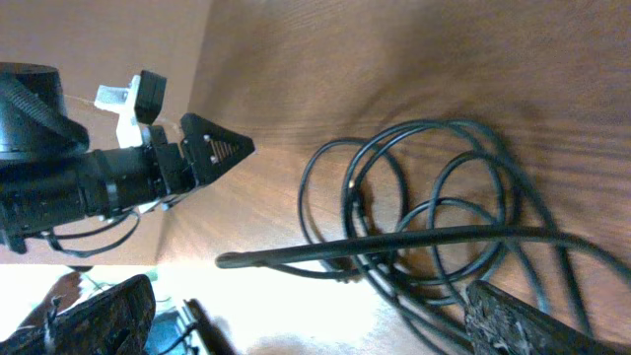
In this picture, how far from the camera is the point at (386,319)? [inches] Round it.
That's 10 in.
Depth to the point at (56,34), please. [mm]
709 mm.
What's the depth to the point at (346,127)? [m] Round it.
0.34 m, roughly.
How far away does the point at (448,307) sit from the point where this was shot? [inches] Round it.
The camera is 9 in from the point at (448,307).
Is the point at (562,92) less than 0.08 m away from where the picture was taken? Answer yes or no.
No.
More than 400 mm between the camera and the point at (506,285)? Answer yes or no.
No.
